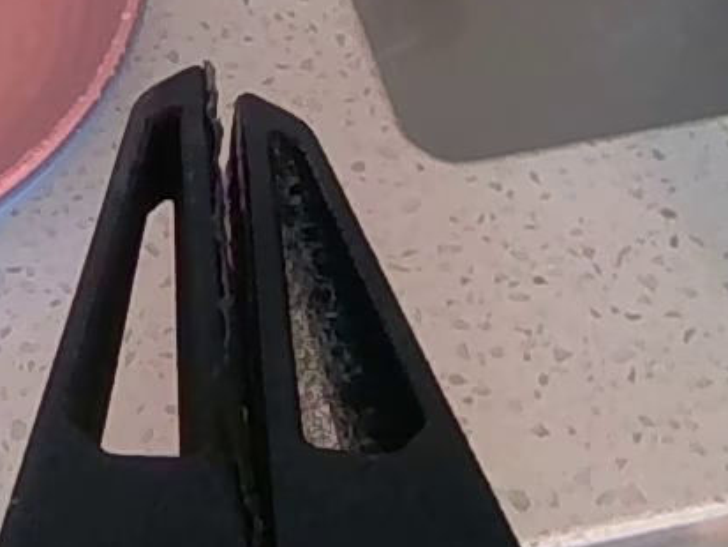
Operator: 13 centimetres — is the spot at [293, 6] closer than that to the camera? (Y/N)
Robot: N.
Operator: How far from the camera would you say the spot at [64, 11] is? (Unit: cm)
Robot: Approx. 28.2 centimetres.
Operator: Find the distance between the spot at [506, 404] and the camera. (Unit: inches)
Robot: Approx. 11.0 inches.
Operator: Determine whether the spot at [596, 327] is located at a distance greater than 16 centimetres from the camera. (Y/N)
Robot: Y.
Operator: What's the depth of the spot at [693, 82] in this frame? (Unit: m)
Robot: Approx. 0.604 metres.
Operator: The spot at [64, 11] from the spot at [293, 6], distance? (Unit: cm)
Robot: Approx. 6.5 centimetres.
